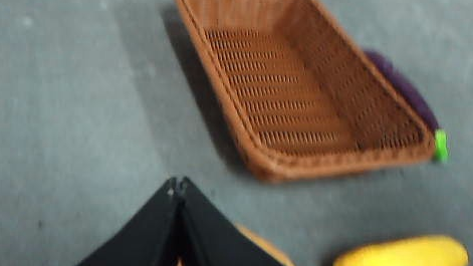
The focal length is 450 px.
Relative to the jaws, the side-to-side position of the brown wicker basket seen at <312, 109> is 6 inches to the right.
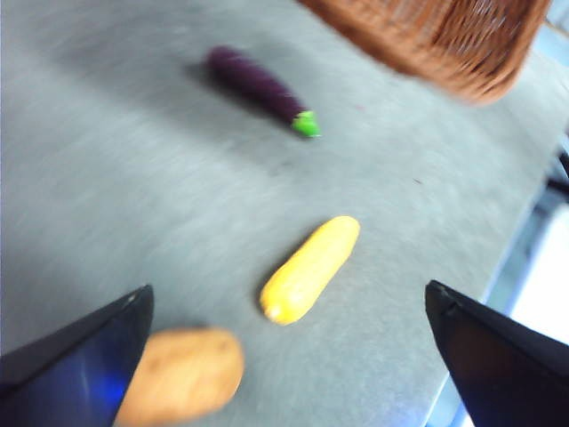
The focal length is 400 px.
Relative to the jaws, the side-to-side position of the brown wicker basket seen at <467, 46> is 5 inches to the right.
